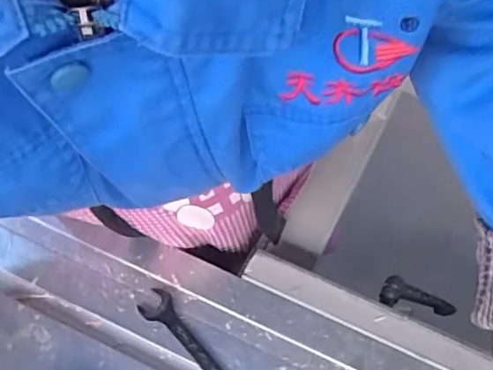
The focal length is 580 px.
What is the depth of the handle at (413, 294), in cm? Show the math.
Edge pixels: (384, 280), (453, 314)
True size ≈ 8.1 cm
Apparent size = √((453 - 384)² + (314 - 280)²) = 77 px
Distance from the camera = focal length · true size / apparent size = 580 · 8.1 / 77 = 61.0 cm
